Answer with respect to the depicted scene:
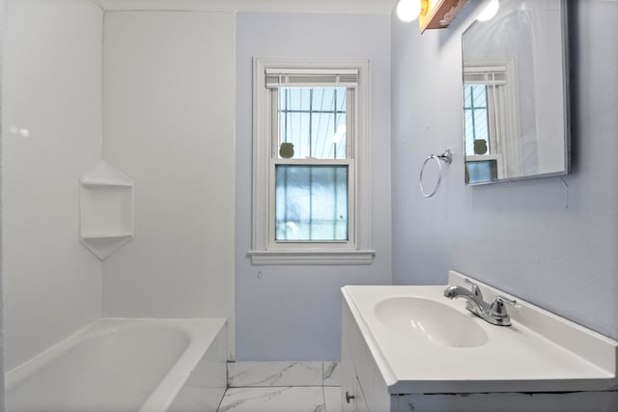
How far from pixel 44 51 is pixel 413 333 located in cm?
203

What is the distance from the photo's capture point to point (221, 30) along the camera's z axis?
188 cm

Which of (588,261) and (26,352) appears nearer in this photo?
(588,261)

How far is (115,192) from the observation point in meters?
1.85

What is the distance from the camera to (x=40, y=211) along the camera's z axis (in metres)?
1.42

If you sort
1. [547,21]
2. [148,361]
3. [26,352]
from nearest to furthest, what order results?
[547,21] < [26,352] < [148,361]

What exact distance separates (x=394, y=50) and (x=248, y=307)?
1821 mm

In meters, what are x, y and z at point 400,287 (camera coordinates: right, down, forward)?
(0.36, 0.32, 1.21)

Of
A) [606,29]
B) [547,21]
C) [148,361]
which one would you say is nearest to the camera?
[606,29]

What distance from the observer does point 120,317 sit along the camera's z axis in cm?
188

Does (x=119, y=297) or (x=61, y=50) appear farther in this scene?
(x=119, y=297)

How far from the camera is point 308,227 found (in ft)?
6.45

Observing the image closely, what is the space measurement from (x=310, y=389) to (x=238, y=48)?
2120 mm

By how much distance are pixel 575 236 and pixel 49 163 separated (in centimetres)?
204

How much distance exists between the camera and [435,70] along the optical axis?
1.35m

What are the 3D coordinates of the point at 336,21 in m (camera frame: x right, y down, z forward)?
(0.17, -1.16, 1.90)

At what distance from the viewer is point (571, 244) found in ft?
2.34

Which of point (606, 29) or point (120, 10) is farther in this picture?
point (120, 10)

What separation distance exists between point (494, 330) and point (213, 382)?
1375 mm

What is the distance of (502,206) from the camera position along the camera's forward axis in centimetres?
94

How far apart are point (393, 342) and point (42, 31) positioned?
198 centimetres

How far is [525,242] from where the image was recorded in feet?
2.80

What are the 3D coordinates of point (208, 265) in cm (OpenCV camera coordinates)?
(-63, 37, 189)
